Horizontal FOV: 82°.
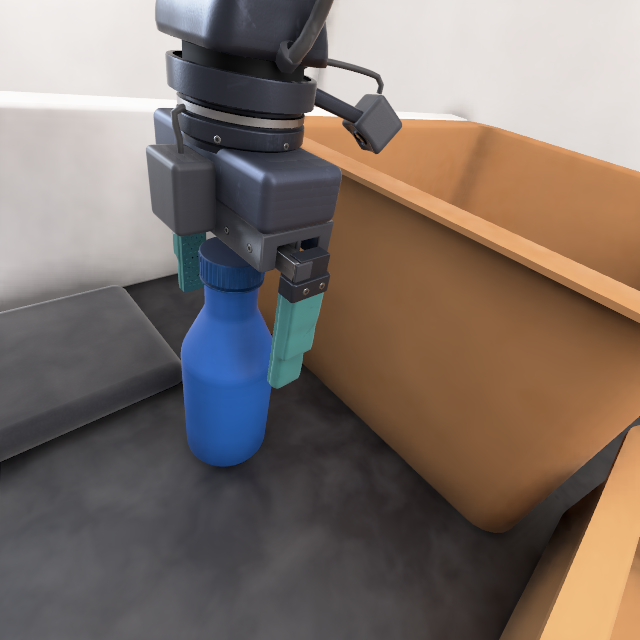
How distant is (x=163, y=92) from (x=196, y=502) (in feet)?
3.026

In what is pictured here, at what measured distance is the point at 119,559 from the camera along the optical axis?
0.862 feet

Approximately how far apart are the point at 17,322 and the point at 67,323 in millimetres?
45

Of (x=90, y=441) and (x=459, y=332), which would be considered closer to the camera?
(x=459, y=332)

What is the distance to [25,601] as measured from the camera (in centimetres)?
23.7

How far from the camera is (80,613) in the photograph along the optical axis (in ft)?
0.777

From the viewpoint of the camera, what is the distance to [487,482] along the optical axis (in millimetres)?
297

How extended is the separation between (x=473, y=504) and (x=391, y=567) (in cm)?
8.8

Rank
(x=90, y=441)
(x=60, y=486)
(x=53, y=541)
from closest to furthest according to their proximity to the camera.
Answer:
(x=53, y=541), (x=60, y=486), (x=90, y=441)

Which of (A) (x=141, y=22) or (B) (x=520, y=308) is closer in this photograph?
(B) (x=520, y=308)

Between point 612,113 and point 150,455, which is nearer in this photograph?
point 150,455

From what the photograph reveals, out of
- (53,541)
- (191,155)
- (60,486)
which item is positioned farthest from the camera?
(60,486)

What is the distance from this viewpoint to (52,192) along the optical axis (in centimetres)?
38.4

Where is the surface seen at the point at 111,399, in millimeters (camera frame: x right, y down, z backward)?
(-190, 72, -335)

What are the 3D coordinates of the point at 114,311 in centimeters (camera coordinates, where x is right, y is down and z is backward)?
(-23.3, -1.0, -41.7)

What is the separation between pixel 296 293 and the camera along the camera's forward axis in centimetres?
18.1

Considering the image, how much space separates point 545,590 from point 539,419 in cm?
11.8

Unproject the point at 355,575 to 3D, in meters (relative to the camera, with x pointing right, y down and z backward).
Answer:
(0.027, 0.195, -0.281)

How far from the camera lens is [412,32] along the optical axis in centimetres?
87.4

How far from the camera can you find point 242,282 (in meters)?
0.227

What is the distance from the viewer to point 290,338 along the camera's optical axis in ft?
0.668

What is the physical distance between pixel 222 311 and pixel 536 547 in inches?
13.25

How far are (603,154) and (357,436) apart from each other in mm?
727
